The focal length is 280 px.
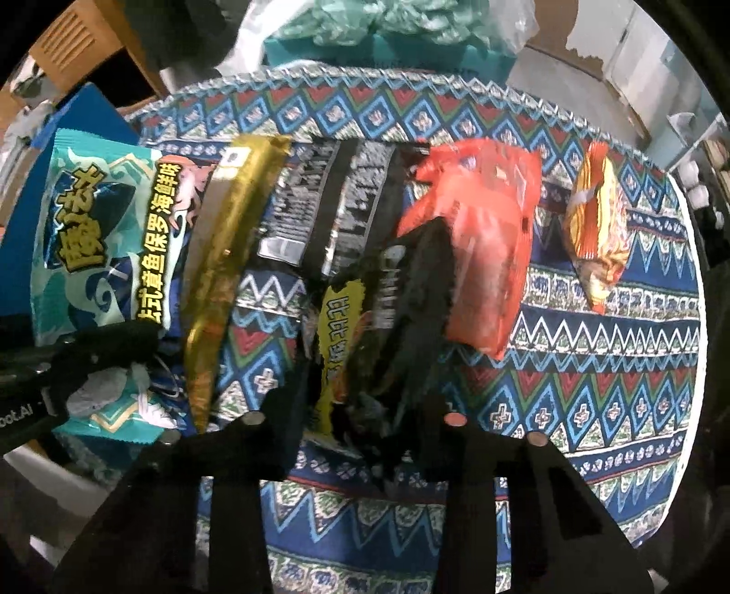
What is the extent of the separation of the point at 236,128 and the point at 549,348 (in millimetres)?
297

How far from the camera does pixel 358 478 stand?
0.135 metres

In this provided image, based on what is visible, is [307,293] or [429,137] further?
[429,137]

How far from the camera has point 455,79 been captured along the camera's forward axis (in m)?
0.178

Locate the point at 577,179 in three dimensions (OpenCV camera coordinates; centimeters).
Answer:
(14.1, -7.3, 12.4)

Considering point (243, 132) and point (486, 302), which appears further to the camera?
point (243, 132)

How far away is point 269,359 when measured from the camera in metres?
0.162

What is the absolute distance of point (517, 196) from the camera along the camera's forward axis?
142 mm

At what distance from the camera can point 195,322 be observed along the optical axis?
0.138 metres

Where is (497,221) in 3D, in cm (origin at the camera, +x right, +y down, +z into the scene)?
(8.1, -4.2, 14.0)

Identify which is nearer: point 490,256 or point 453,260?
point 453,260

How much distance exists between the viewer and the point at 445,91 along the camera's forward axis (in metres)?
0.179

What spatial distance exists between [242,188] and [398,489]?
0.200 m

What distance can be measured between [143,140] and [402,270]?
1.105 ft

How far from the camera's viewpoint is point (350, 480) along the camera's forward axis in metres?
0.134

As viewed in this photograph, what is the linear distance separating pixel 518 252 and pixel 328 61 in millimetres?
340

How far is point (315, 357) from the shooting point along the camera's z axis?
0.381 feet

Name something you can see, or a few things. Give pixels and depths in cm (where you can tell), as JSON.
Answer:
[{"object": "black bag", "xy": [332, 201], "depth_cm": 15.2}, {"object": "gold bag", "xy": [227, 255], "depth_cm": 15.6}, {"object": "red bag", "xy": [483, 246], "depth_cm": 14.1}, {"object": "orange bag", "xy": [593, 228]}]
